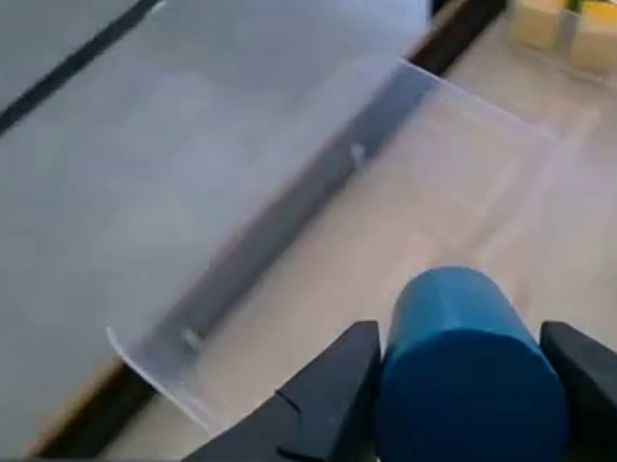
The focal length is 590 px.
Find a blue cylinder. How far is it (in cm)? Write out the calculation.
Position in the image: (473, 403)
Endpoints: (379, 392), (563, 392)
Apparent size = 563 - 379 = 184 px
Physical size ≈ 2.6 cm
Distance = focal length * physical size / apparent size = 590 * 2.6 / 184 = 8.3 cm
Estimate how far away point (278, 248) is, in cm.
34.1
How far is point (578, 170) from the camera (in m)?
0.367
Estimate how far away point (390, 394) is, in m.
0.082
